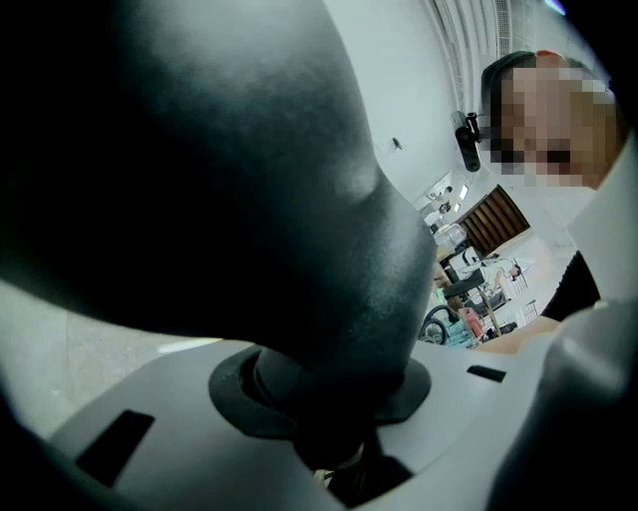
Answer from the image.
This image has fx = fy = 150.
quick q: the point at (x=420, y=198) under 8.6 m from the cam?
yes
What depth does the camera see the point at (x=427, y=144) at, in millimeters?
approx. 2194 mm
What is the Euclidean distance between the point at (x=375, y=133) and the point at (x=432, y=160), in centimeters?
approx. 214.7 cm
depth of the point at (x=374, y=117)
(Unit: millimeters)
approx. 1494 mm
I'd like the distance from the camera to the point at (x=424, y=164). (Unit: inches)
approx. 108.2 in
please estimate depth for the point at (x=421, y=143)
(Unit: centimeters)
approx. 213.6 cm
